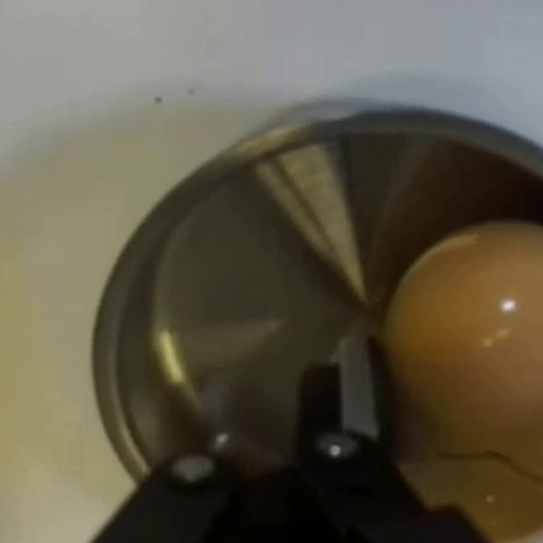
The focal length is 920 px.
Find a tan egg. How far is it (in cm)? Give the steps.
Location: (513, 342)
Endpoints: (492, 222), (540, 537)
Span in pixels = √((540 − 492)² + (537 − 222)²) = 319 px
Physical span ≈ 5.6 cm
Depth = focal length × physical span / span in pixels = 920 × 5.6 / 319 = 16.2 cm
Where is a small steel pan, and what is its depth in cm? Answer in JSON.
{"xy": [233, 267], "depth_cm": 17.5}
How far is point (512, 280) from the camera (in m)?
0.151
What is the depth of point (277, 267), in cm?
17.5
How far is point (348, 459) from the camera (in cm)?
12.2
